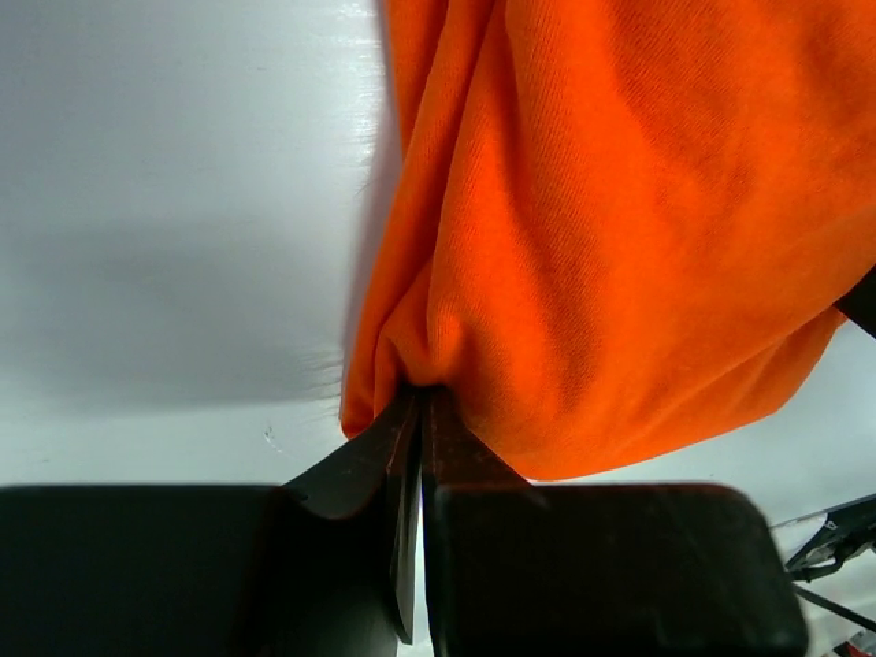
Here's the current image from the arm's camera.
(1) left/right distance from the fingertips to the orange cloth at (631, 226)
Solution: Right: 1.8 inches
